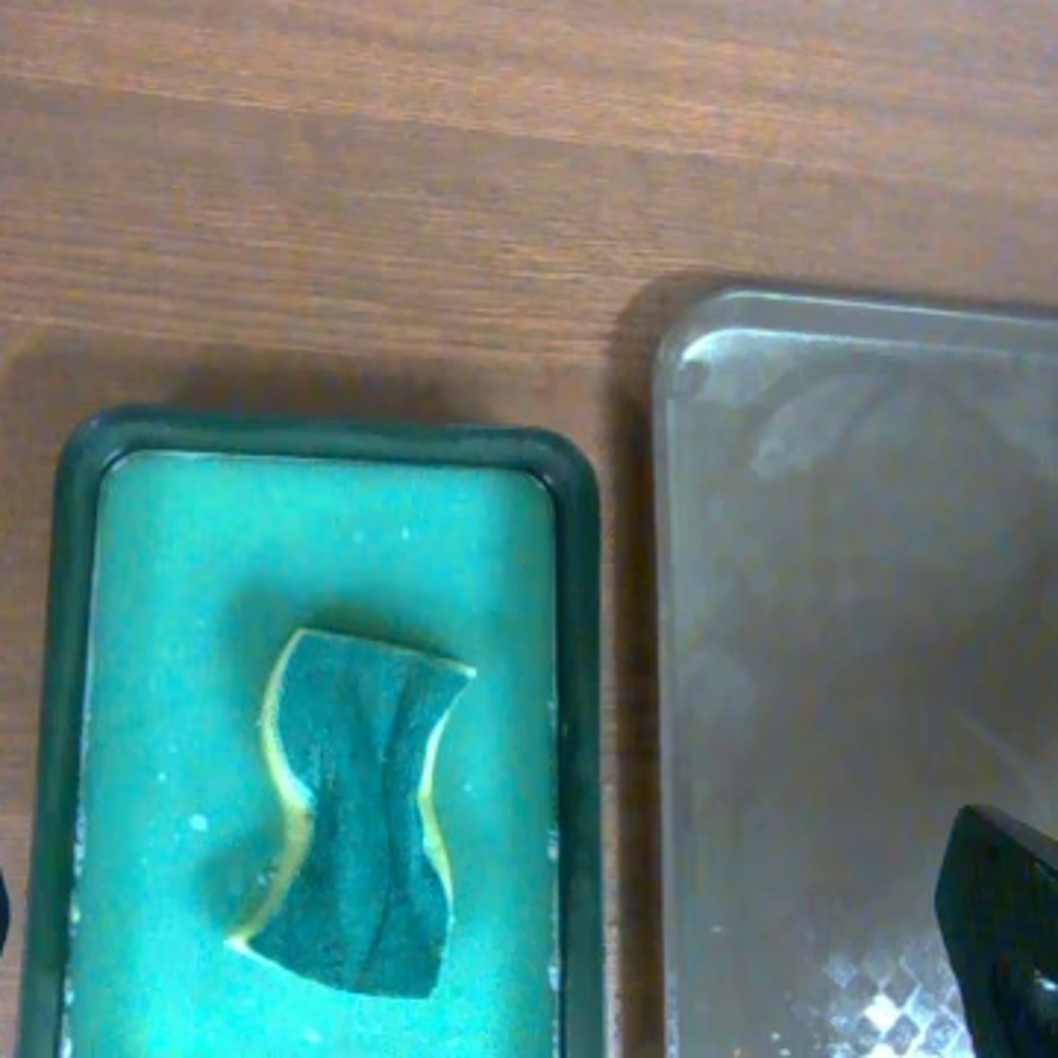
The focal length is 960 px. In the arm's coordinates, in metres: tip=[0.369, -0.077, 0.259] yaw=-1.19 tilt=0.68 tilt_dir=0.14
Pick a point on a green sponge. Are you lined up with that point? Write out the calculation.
Green sponge: pixel (348, 924)
Going straight down, the gripper lands at: (341, 764)
Gap right in the image ≈ 0.005 m
Gap up in the image ≈ -0.053 m
Image right, in the arm's axes = (cos(yaw), sin(yaw)) = (cos(-1.19), sin(-1.19)) = (0.372, -0.928)
Image up, in the arm's axes = (-sin(yaw), cos(yaw)) = (0.928, 0.372)
Move = gap right × image right + gap up × image up = 0.005 × (0.372, -0.928) + (-0.053) × (0.928, 0.372) = (-0.047, -0.024) m
Goal = tip + move = (0.369, -0.077) + (-0.047, -0.024) = (0.322, -0.101) m
Distance to move = √((-0.047)² + (-0.024)²) = 0.053 m
Lined up (within 0.02 m)? 0.053 ≥ 0.02, so no
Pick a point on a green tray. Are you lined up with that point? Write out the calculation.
Green tray: pixel (127, 430)
Going straight down, the gripper lands at: (341, 764)
Gap right in the image ≈ -0.080 m
Gap up in the image ≈ 0.116 m
Image right, in the arm's axes = (cos(yaw), sin(yaw)) = (cos(-1.19), sin(-1.19)) = (0.372, -0.928)
Image up, in the arm's axes = (-sin(yaw), cos(yaw)) = (0.928, 0.372)
Move = gap right × image right + gap up × image up = -0.080 × (0.372, -0.928) + 0.116 × (0.928, 0.372) = (0.078, 0.117) m
Goal = tip + move = (0.369, -0.077) + (0.078, 0.117) = (0.447, 0.040) m
Distance to move = √(0.078² + 0.117²) = 0.141 m
Lined up (within 0.02 m)? 0.141 ≥ 0.02, so no
